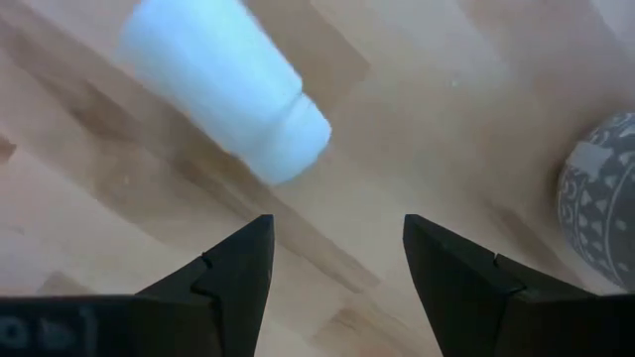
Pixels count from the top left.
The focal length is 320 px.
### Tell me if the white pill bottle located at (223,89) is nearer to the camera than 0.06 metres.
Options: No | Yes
No

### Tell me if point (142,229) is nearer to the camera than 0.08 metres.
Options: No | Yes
No

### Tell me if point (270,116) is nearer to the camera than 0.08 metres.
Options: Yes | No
No

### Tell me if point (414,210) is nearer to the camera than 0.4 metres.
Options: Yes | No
Yes

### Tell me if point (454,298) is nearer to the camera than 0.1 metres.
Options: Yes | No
Yes

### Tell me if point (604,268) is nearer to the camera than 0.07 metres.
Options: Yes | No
No

